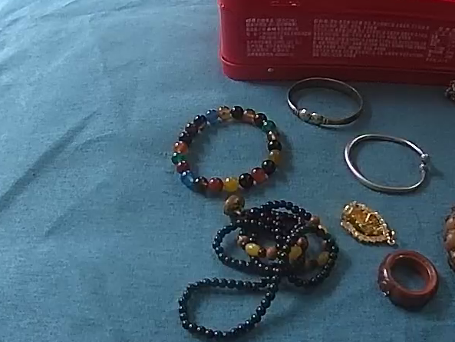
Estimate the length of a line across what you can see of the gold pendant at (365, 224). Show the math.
Physical size ≈ 3.1 cm
Opposite edges: (341, 212), (396, 240)
Size in the image = √((396 − 341)² + (240 − 212)²) = 62 px
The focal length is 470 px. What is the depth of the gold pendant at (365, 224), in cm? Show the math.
Distance from the camera = focal length × physical size / size in the image = 470 × 3.1 / 62 = 23.5 cm
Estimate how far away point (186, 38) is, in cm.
35.9
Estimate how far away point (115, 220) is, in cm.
24.4
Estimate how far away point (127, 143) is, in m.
0.28
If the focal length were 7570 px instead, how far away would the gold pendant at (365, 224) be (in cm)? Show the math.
Distance from the camera = focal length × physical size / size in the image = 7570 × 3.1 / 62 = 378.5 cm
